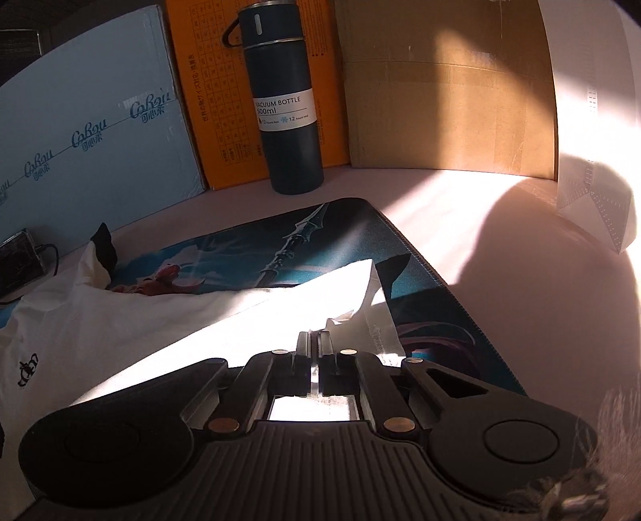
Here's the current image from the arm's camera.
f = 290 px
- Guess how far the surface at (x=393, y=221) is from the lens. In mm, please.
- 268 millimeters.
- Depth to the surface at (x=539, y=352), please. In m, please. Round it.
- 0.14 meters.
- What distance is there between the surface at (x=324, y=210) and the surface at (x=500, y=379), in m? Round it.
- 0.22 meters.
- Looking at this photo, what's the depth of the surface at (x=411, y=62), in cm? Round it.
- 26 centimeters.
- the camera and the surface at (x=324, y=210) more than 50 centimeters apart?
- No.
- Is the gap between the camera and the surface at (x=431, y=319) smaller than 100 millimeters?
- No.
